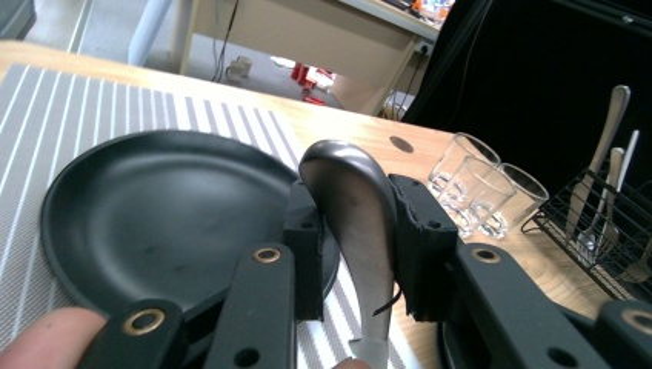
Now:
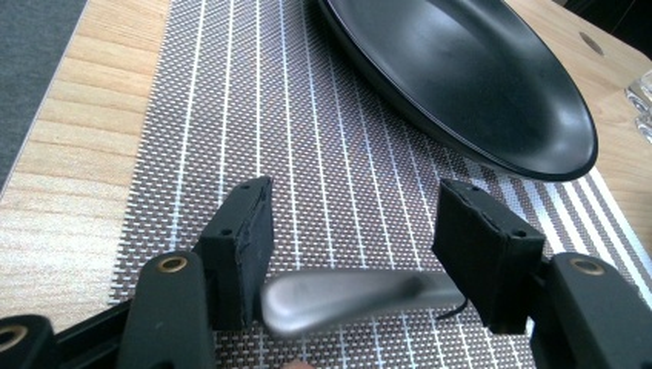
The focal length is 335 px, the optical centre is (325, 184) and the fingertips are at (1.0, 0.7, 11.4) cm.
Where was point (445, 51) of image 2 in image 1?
[210, 225]
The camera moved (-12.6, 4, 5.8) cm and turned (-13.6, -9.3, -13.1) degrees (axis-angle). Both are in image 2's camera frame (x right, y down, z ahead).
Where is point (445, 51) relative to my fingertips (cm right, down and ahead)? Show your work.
Same point in image 1: (210, 225)
Lens distortion: small
With the camera's turn undone = (210, 225) rotated by (13.6, 9.3, 13.1) degrees = (270, 125)
Shift in x = 270 - 445 = -175 px
Pixels from centre = 270 - 325 = -55 px
Depth = (focal length × move right - pixels from centre × move ahead) / shift = (335 × (-12.6) - (-55) × 5.8) / (-175) = (-4221 - (-319)) / (-175) = -3902 / (-175) = 22.3 cm
Right of the camera = (x - centre x) × depth / focal length = (445 - 325) × 22.3 / 335 = 8.0 cm
Down from the camera = (y - centre y) × depth / focal length = (51 - 184) × 22.3 / 335 = -8.9 cm
Offset = (right, down, depth) - fingertips = (8.0, -8.9, 22.3) - (1.0, 0.7, 11.4) = (7.0, -9.6, 10.9) cm
Is that point where the fingertips would close? no
